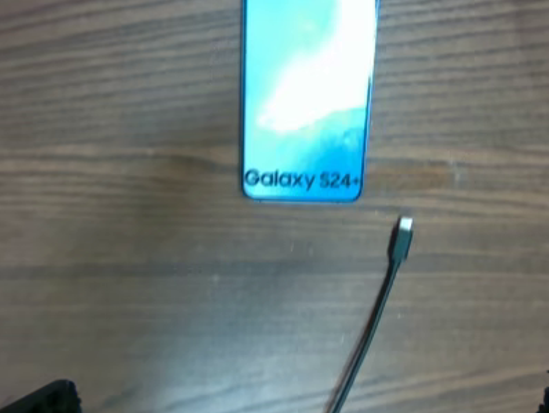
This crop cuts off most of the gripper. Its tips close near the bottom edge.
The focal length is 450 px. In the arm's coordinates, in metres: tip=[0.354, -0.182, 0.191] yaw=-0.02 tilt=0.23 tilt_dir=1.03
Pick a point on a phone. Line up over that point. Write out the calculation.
Phone: pixel (308, 33)
Where the gripper would land: (261, 221)
Offset right in the picture ~ 0.027 m
Offset up in the picture ~ 0.109 m
Picture right, in the arm's axes = (cos(yaw), sin(yaw)) = (cos(-0.02), sin(-0.02)) = (1.000, -0.020)
Picture up, in the arm's axes = (-sin(yaw), cos(yaw)) = (0.020, 1.000)
Move = offset right * picture right + offset up * picture up = 0.027 * (1.000, -0.020) + 0.109 * (0.020, 1.000) = (0.029, 0.108) m
New position = tip + move = (0.354, -0.182) + (0.029, 0.108) = (0.383, -0.074) m
Length of the move = sqrt(0.029**2 + 0.108**2) = 0.112 m
Lined up before moving (within 0.02 m)? 0.112 >= 0.02, so no
